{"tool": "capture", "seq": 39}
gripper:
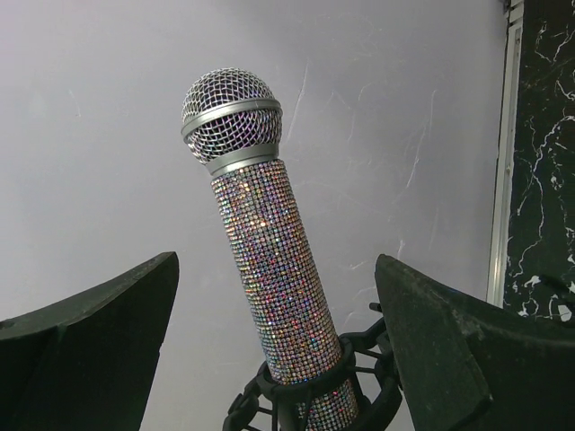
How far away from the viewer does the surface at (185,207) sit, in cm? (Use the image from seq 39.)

Approx. 35.6cm.

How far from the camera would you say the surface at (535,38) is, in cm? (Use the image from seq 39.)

Approx. 51.1cm.

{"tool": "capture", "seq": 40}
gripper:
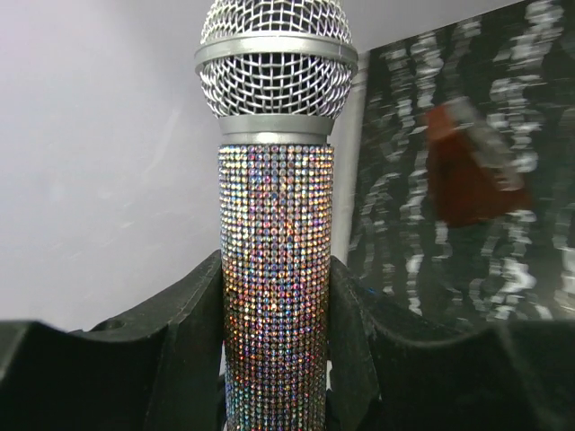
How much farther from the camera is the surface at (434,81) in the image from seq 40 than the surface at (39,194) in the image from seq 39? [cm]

26.2cm.

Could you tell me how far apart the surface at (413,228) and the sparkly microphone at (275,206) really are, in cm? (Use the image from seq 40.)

Approx. 46.2cm.

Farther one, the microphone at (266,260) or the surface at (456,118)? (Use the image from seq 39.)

The surface at (456,118).

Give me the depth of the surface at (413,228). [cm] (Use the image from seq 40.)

Approx. 51.9cm.

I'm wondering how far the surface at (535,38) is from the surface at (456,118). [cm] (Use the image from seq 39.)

Approx. 15.6cm.

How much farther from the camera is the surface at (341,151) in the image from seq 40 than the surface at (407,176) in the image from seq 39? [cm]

15.3cm.

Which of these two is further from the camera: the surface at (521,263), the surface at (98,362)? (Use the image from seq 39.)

The surface at (521,263).

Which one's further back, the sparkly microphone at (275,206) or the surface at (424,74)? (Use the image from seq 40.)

The surface at (424,74).

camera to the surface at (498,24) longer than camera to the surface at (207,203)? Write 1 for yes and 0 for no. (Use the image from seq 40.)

1

